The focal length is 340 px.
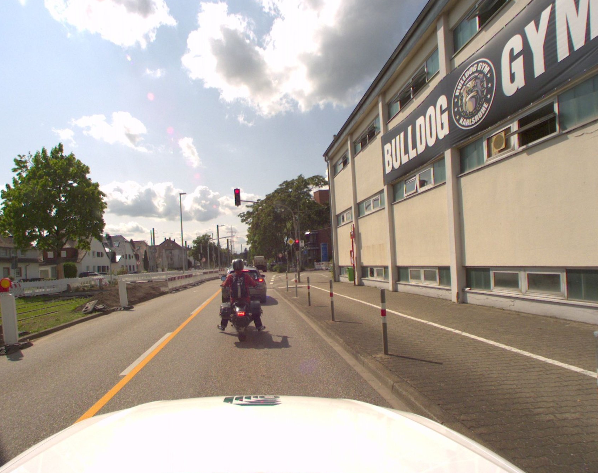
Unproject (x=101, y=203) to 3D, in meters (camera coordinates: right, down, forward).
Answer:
(-17.65, -2.93, 28.60)

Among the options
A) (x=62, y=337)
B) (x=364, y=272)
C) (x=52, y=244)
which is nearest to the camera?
(x=62, y=337)

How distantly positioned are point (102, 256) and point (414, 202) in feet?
221

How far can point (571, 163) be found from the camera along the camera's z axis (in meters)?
7.15

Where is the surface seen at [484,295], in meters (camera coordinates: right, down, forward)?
(4.54, 1.51, 9.34)

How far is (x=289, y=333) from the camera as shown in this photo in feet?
24.3

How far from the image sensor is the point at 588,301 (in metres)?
6.85

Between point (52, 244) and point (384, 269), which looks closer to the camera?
point (384, 269)

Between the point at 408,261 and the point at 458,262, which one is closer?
the point at 458,262

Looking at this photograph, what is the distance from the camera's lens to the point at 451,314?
27.7 feet

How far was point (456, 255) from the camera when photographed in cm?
1027

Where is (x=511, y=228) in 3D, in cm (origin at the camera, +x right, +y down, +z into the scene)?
(460, -13, 850)

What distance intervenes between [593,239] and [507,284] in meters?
2.25

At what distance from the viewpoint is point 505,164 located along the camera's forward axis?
8.69m

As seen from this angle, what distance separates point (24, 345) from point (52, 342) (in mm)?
618

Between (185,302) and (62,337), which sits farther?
(185,302)

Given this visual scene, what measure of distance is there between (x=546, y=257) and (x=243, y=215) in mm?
72059

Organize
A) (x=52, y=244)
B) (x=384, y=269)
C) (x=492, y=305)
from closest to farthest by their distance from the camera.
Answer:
1. (x=492, y=305)
2. (x=384, y=269)
3. (x=52, y=244)

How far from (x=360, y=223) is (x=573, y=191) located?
37.4 ft

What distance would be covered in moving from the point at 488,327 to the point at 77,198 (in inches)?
1077

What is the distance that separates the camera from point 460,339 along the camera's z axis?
5905mm

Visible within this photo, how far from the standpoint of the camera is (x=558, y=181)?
7.38 meters

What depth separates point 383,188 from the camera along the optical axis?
15126 millimetres
